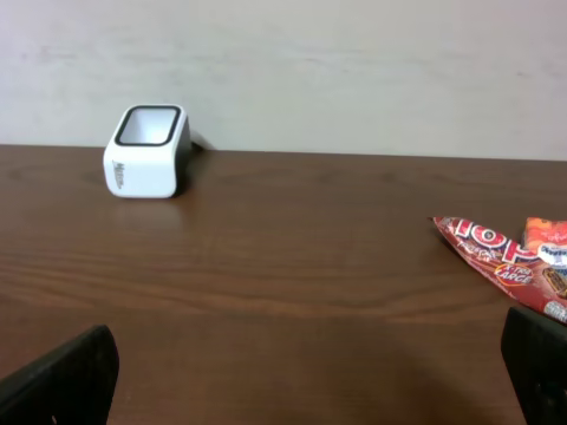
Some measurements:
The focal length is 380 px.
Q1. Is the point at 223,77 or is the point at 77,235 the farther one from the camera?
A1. The point at 223,77.

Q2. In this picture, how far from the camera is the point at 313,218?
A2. 45.1 centimeters.

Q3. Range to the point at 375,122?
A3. 57.7 centimeters.

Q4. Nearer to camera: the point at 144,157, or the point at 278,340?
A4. The point at 278,340.

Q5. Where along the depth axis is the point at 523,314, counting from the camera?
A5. 8.6 centimeters.

